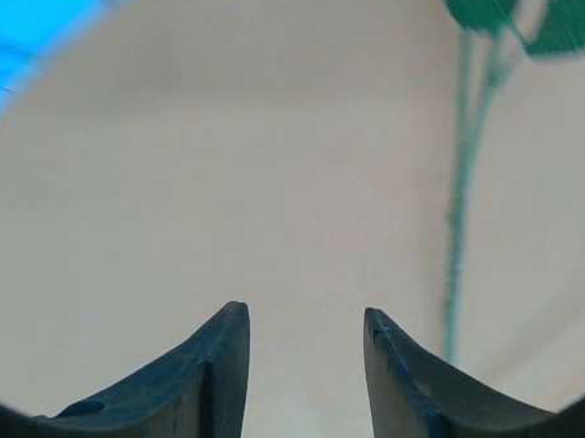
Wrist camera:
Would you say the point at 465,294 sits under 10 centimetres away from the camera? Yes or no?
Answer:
no
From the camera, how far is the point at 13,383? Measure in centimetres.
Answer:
22.4 centimetres
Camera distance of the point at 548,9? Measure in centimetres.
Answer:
23.9 centimetres
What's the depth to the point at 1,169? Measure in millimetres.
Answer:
219 millimetres
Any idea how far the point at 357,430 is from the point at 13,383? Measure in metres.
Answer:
0.163 metres
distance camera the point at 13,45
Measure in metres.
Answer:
0.217 metres
